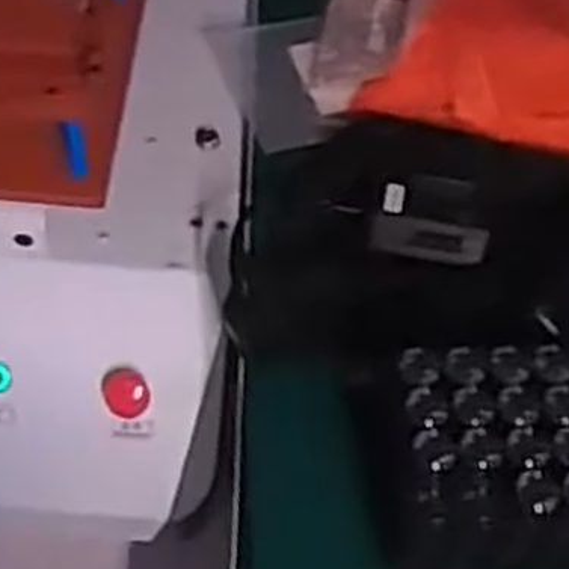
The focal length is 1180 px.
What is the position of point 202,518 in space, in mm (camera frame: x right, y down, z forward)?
(-56, 158, 799)

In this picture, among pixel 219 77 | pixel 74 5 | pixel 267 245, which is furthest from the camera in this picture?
pixel 219 77

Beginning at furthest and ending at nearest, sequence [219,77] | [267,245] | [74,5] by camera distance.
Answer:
[219,77] > [267,245] > [74,5]

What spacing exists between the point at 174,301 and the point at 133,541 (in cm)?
17.7

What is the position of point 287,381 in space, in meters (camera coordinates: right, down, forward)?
(0.001, 0.053, 0.654)

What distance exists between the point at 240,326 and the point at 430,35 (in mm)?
242

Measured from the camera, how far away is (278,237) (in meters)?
0.746

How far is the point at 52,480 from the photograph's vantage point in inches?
30.00

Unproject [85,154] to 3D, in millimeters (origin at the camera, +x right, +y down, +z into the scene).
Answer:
(-118, -77, 688)

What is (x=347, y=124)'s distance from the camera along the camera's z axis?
79.7 centimetres

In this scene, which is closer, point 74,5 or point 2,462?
point 74,5

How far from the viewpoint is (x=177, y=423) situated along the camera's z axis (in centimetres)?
76.1

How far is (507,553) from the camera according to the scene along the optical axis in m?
0.611

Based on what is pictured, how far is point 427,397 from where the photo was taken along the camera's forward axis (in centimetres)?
61.0

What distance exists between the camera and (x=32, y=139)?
680 mm

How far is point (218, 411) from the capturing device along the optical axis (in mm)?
756

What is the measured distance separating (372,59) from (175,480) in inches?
12.28

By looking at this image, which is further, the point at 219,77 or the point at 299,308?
the point at 219,77

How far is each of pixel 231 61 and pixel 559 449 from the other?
0.383 meters

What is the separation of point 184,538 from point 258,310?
0.625 feet

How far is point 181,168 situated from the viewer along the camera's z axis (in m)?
0.800

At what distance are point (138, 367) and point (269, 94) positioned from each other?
216mm

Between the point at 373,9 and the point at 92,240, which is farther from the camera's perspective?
the point at 373,9
